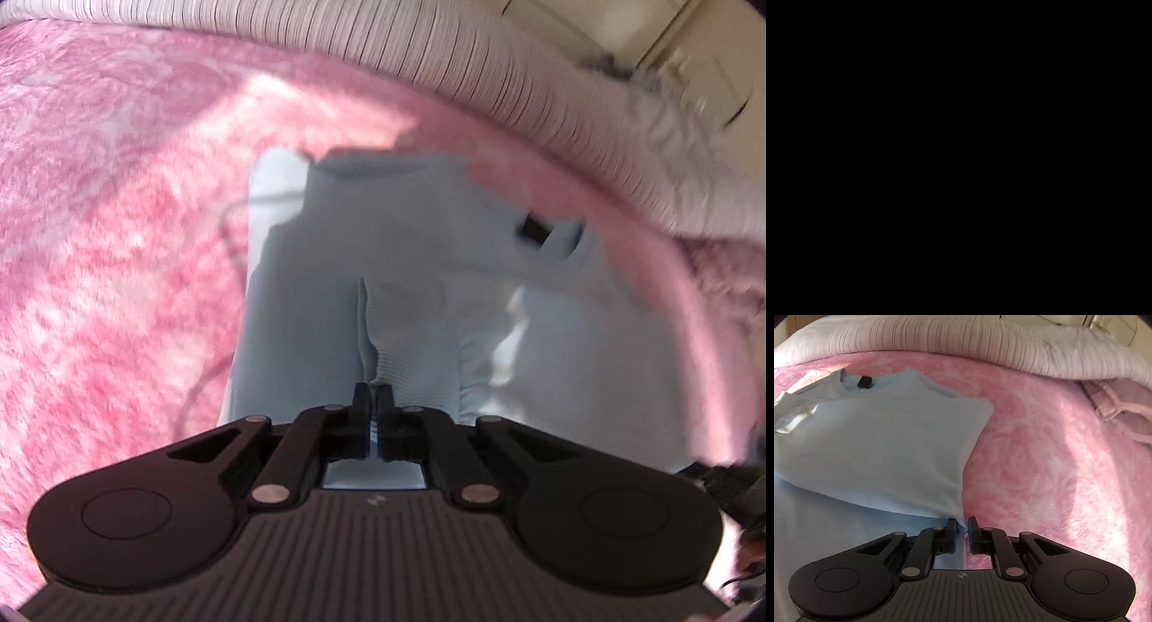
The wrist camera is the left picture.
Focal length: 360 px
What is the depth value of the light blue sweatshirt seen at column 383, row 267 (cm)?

21.5 cm

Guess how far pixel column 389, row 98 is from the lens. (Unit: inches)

13.9 in

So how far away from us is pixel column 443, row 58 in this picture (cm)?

35.0 cm

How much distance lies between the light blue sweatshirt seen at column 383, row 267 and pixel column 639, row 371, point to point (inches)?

11.1 in

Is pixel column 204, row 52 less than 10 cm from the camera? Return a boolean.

False

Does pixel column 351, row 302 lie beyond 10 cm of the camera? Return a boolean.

True

